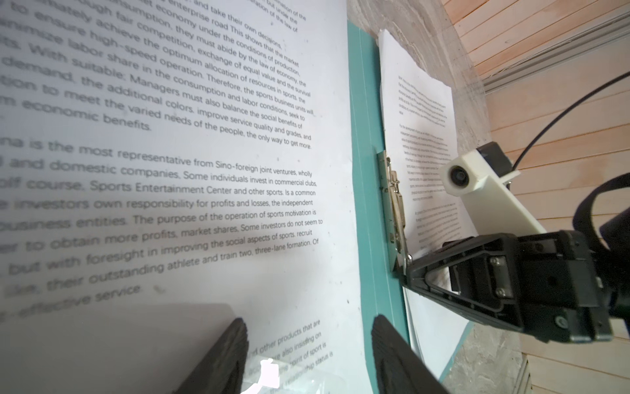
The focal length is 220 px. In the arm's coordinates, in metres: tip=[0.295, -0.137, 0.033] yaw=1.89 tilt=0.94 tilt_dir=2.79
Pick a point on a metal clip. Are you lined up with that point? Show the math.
Metal clip: pixel (394, 204)
Spot straight below the gripper: (278, 319)
Error right in the image ≈ 0.109 m
Error up in the image ≈ 0.068 m
Image right, in the arm's axes = (cos(yaw), sin(yaw)) = (cos(1.89), sin(1.89)) = (-0.314, 0.949)
Image up, in the arm's axes = (-sin(yaw), cos(yaw)) = (-0.949, -0.314)
Move = error right × image right + error up × image up = 0.109 × (-0.314, 0.949) + 0.068 × (-0.949, -0.314) = (-0.099, 0.082) m
Target = tip + move = (0.295, -0.137) + (-0.099, 0.082) = (0.196, -0.055) m
Length of the move = √((-0.099)² + 0.082²) = 0.129 m
Lined up (within 0.02 m)? 0.129 ≥ 0.02, so no
